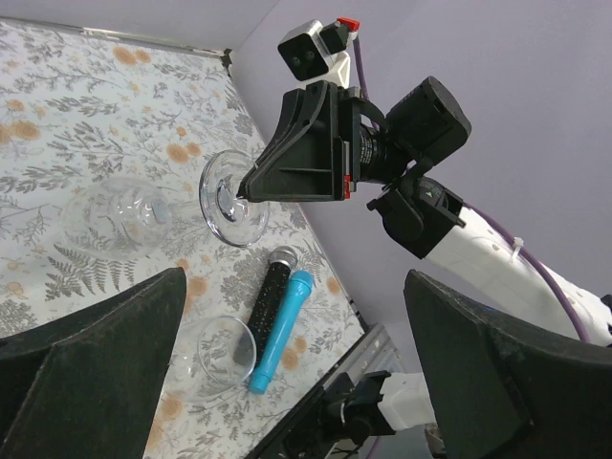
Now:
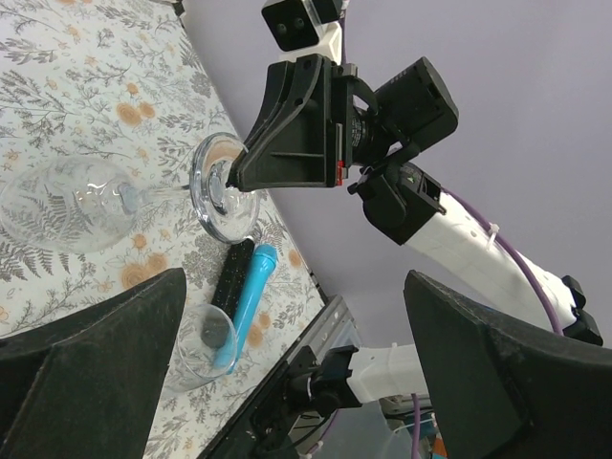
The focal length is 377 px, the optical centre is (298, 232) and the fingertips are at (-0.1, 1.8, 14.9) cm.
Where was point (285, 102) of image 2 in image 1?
[295, 124]
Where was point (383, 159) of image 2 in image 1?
[401, 176]
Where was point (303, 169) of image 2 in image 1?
[312, 183]
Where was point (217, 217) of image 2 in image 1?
[225, 224]
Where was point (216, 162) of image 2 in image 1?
[225, 176]
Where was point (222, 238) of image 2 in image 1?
[229, 242]
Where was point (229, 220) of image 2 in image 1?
[238, 227]
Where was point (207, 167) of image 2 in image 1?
[216, 181]
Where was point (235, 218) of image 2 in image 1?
[243, 225]
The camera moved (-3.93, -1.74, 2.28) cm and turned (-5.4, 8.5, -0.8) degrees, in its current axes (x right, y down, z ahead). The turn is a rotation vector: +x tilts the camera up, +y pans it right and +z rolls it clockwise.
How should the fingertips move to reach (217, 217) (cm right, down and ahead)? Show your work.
In image 1: (225, 224)
Lens distortion: small
With the camera's turn undone = (225, 224) rotated by (5.4, -8.5, 0.8) degrees = (164, 186)
Parallax in x = 164 - 217 = -53 px
Pixels from centre = 164 - 298 = -134 px
Depth = (focal length * move right - pixels from centre * move ahead) / parallax = (377 * (-3.93) - (-134) * 2.28) / (-53) = (-1481.61 - (-305.52)) / (-53) = -1176.09 / (-53) = 22.2 cm
Right of the camera = (x - centre x) * depth / focal length = (217 - 298) * 22.2 / 377 = -4.8 cm
Down from the camera = (y - centre y) * depth / focal length = (217 - 232) * 22.2 / 377 = -0.9 cm
From the fingertips = (right, down, depth) - fingertips = (-4.8, -0.9, 22.2) - (-0.1, 1.8, 14.9) = (-4.7, -2.7, 7.3) cm
Between the fingers? no
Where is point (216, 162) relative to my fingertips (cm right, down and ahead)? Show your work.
In image 1: (225, 176)
Lens distortion: small
With the camera's turn undone = (225, 176) rotated by (5.4, -8.5, 0.8) degrees = (164, 134)
Parallax in x = 164 - 216 = -52 px
Pixels from centre = 164 - 298 = -134 px
Depth = (focal length * move right - pixels from centre * move ahead) / parallax = (377 * (-3.93) - (-134) * 2.28) / (-52) = (-1481.61 - (-305.52)) / (-52) = -1176.09 / (-52) = 22.6 cm
Right of the camera = (x - centre x) * depth / focal length = (216 - 298) * 22.6 / 377 = -4.9 cm
Down from the camera = (y - centre y) * depth / focal length = (162 - 232) * 22.6 / 377 = -4.2 cm
From the fingertips = (right, down, depth) - fingertips = (-4.9, -4.2, 22.6) - (-0.1, 1.8, 14.9) = (-4.8, -6.0, 7.7) cm
Between the fingers? no
